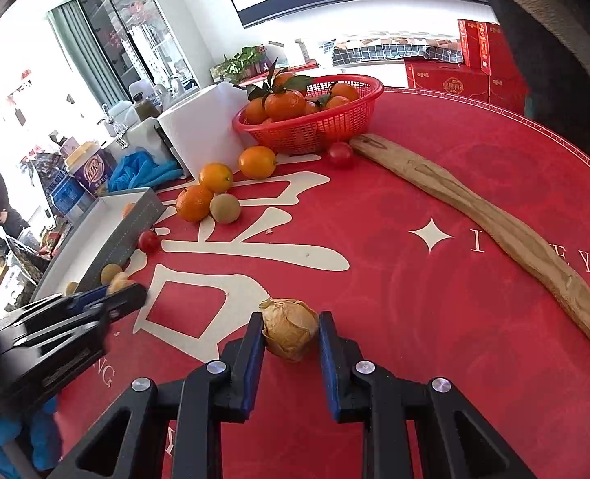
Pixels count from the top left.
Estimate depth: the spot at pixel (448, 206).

15.4 cm

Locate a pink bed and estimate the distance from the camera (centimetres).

can't see any pink bed

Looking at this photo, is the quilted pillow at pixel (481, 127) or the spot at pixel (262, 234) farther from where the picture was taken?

not visible

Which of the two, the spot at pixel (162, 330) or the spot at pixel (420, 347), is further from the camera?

the spot at pixel (162, 330)

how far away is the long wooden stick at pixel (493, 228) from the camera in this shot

12.2 cm

